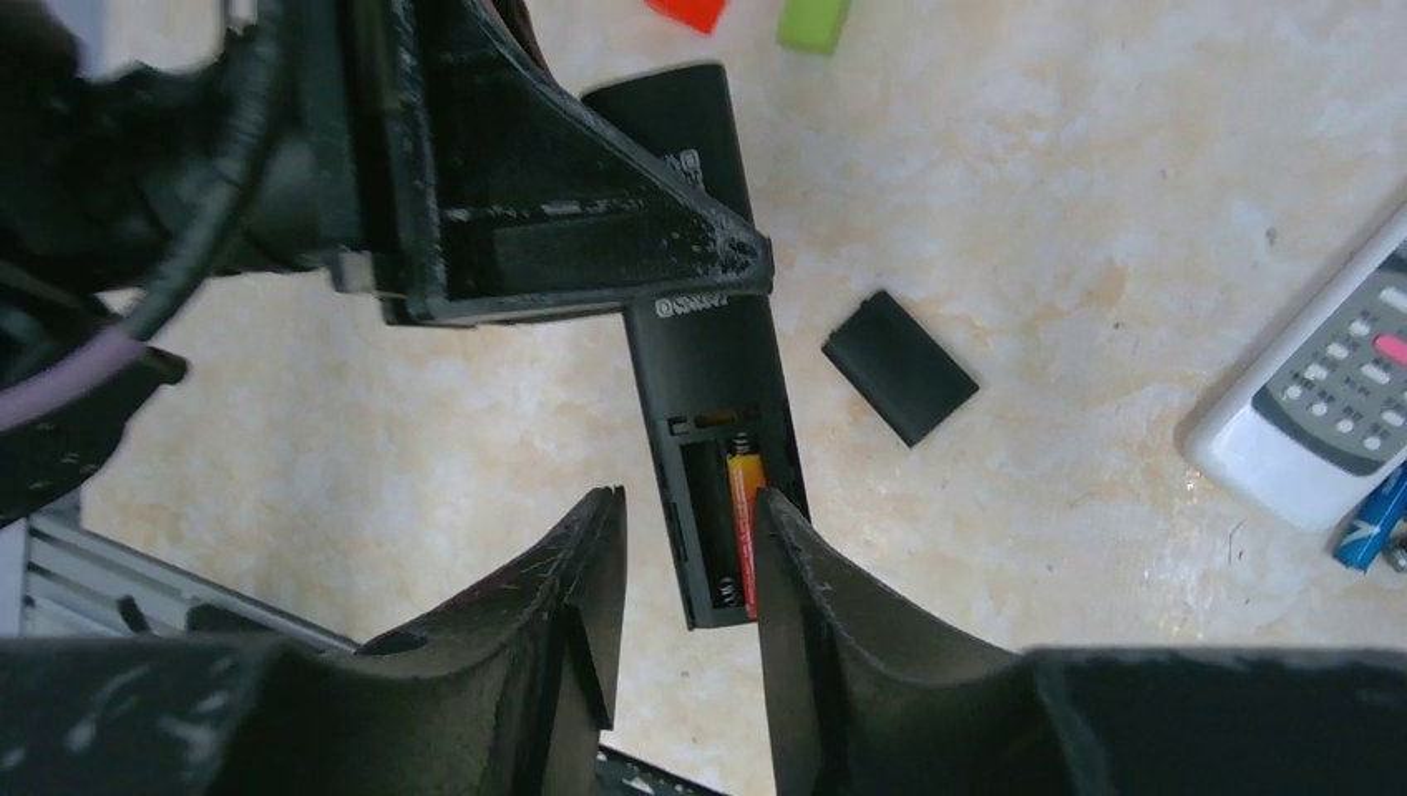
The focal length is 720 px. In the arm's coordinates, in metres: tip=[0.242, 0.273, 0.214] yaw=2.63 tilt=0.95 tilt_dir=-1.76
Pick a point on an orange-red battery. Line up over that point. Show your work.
Orange-red battery: at (745, 460)
Spot straight below the gripper: (863, 452)
Offset right in the image ≈ -0.003 m
Offset up in the image ≈ 0.005 m
Image right, in the arm's axes = (cos(yaw), sin(yaw)) = (cos(2.63), sin(2.63)) = (-0.872, 0.490)
Image up, in the arm's axes = (-sin(yaw), cos(yaw)) = (-0.490, -0.872)
Move = offset right × image right + offset up × image up = -0.003 × (-0.872, 0.490) + 0.005 × (-0.490, -0.872) = (0.000, -0.006) m
New position = tip + move = (0.242, 0.273) + (0.000, -0.006) = (0.242, 0.267) m
Length of the move = √(0.000² + (-0.006)²) = 0.006 m
Lined up before moving (within 0.02 m)? 0.006 < 0.02, so yes
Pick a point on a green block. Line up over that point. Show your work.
Green block: at (813, 32)
Spot straight below the gripper: (863, 452)
Offset right in the image ≈ -0.017 m
Offset up in the image ≈ 0.186 m
Image right, in the arm's axes = (cos(yaw), sin(yaw)) = (cos(2.63), sin(2.63)) = (-0.872, 0.490)
Image up, in the arm's axes = (-sin(yaw), cos(yaw)) = (-0.490, -0.872)
Move = offset right × image right + offset up × image up = -0.017 × (-0.872, 0.490) + 0.186 × (-0.490, -0.872) = (-0.076, -0.171) m
New position = tip + move = (0.242, 0.273) + (-0.076, -0.171) = (0.166, 0.102) m
Length of the move = √((-0.076)² + (-0.171)²) = 0.187 m
Lined up before moving (within 0.02 m)? 0.187 ≥ 0.02, so no
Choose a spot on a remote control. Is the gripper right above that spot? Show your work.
Remote control: at (1296, 440)
Spot straight below the gripper: (863, 452)
Offset right in the image ≈ 0.158 m
Offset up in the image ≈ 0.010 m
Image right, in the arm's axes = (cos(yaw), sin(yaw)) = (cos(2.63), sin(2.63)) = (-0.872, 0.490)
Image up, in the arm's axes = (-sin(yaw), cos(yaw)) = (-0.490, -0.872)
Move = offset right × image right + offset up × image up = 0.158 × (-0.872, 0.490) + 0.010 × (-0.490, -0.872) = (-0.143, 0.069) m
New position = tip + move = (0.242, 0.273) + (-0.143, 0.069) = (0.099, 0.342) m
Length of the move = √((-0.143)² + 0.069²) = 0.159 m
Lined up (within 0.02 m)? 0.159 ≥ 0.02, so no
